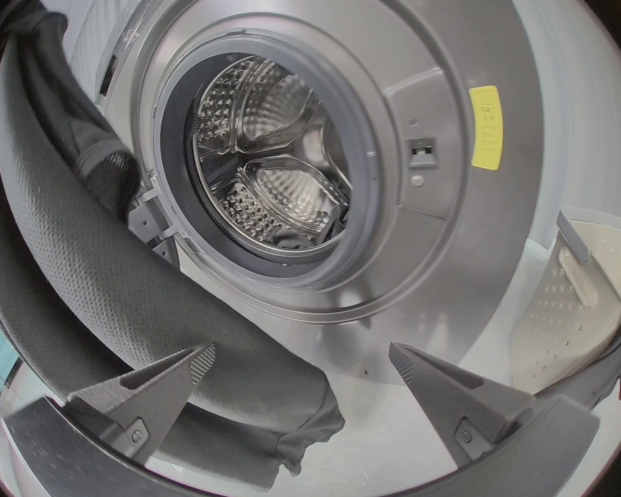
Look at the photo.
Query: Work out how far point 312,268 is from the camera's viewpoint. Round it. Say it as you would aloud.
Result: Twenty-five centimetres
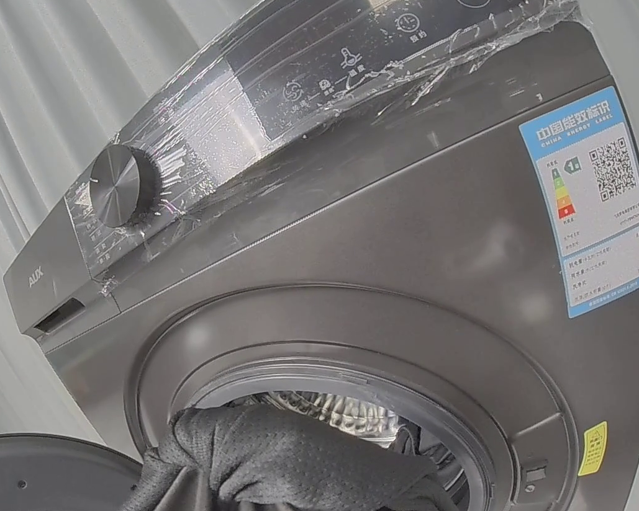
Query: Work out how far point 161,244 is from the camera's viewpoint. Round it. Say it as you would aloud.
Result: Twenty-one centimetres
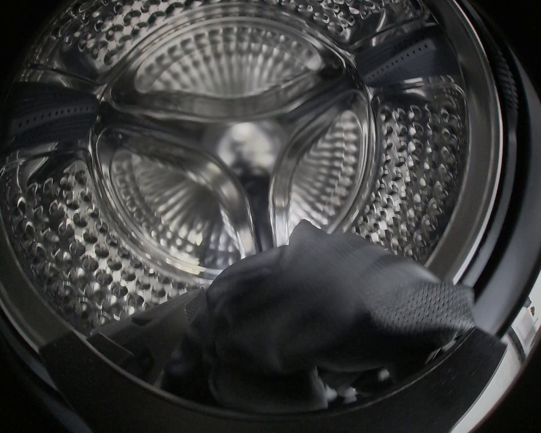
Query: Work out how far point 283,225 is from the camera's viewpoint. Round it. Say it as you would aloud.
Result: Twenty-five centimetres
